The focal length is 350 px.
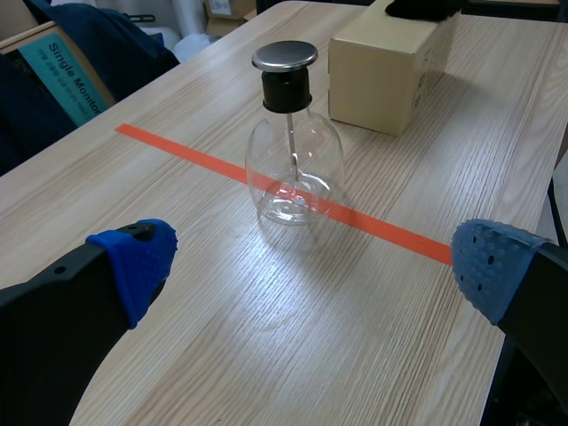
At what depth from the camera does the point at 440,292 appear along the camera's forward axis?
0.283 metres

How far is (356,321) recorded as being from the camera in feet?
0.904

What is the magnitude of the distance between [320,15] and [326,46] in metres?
0.143

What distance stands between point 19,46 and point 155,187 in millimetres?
328

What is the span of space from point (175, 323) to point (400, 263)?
0.657 feet

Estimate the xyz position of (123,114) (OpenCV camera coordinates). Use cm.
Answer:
(-25.2, -16.4, 53.4)

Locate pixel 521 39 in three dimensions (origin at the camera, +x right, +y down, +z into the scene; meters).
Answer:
(0.366, -0.283, 0.539)

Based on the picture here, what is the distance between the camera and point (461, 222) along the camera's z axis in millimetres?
327

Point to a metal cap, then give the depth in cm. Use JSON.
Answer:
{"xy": [285, 57], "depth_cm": 25.1}

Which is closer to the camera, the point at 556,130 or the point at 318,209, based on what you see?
the point at 318,209

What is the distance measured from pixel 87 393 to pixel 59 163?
33.2 centimetres

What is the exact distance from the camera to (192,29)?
2.350 metres

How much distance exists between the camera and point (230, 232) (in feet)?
1.151

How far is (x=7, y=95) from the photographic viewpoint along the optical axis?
0.487 metres

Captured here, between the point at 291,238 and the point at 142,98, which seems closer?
the point at 291,238

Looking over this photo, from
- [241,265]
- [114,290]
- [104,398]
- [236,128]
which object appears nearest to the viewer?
[114,290]

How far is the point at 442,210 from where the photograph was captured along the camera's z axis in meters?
0.339

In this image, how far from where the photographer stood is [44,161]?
0.478 metres
